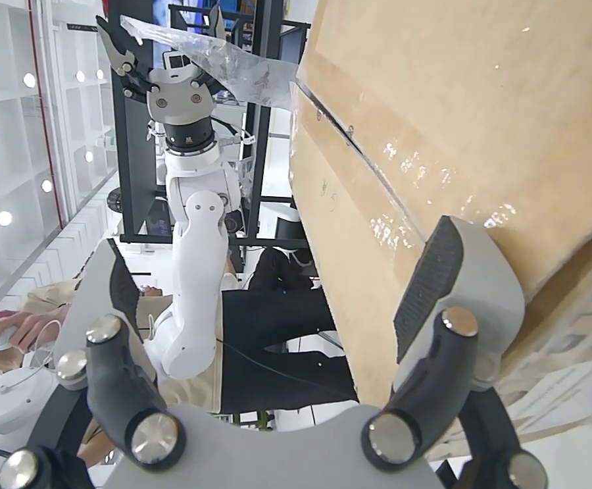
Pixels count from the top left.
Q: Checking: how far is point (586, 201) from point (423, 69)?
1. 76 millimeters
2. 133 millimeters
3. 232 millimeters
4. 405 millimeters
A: 1.
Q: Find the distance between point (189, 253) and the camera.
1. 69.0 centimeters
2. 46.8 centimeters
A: 2.
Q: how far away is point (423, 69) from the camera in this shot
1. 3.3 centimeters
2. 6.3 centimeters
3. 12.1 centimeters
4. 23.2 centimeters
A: 3.
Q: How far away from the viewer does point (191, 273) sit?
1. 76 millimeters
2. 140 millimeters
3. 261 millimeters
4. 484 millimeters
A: 4.
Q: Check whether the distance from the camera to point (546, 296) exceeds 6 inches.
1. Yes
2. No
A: 2.
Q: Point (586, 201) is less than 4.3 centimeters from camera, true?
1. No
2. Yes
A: 1.
